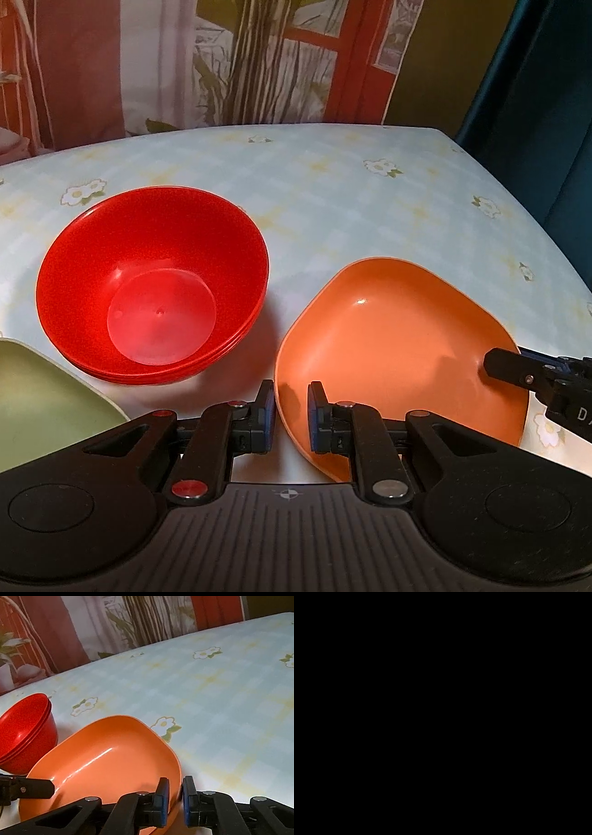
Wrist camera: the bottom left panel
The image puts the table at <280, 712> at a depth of 21.2 cm.
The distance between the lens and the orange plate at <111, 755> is 21.9 cm.
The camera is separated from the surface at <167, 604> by 46.7 cm.
